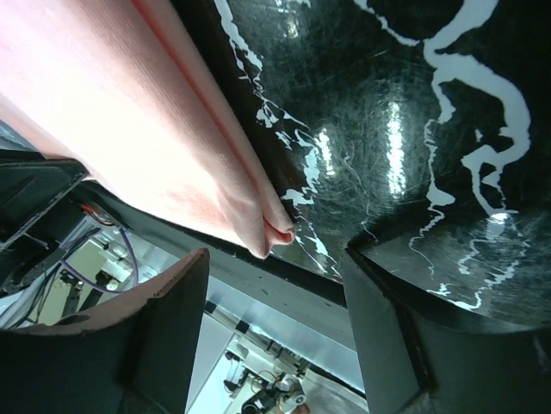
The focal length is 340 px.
> Distance, please: fingertips to the cloth at pixel (108, 85). Roughly is fine.
4 inches, roughly.
